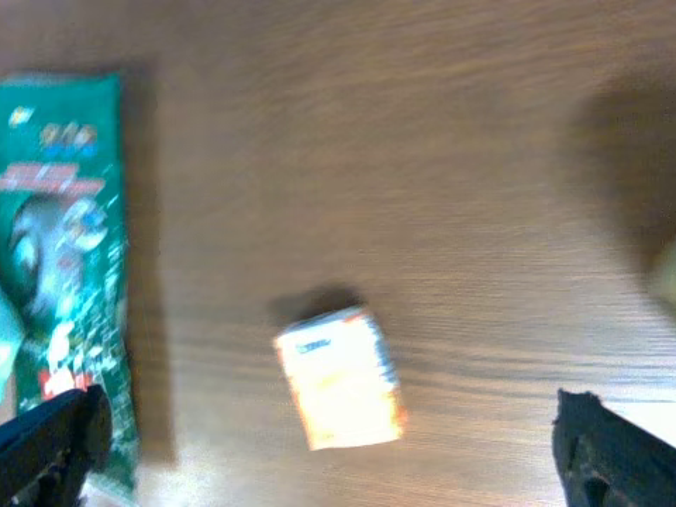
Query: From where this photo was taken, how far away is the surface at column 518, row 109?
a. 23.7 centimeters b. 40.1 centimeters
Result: a
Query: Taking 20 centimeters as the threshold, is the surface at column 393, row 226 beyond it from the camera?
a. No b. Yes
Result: b
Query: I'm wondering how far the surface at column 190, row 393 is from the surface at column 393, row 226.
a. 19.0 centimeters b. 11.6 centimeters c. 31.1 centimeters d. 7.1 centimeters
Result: a
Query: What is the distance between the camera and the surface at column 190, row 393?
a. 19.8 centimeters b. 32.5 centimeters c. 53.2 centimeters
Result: b
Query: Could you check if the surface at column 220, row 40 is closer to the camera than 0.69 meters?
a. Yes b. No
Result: a
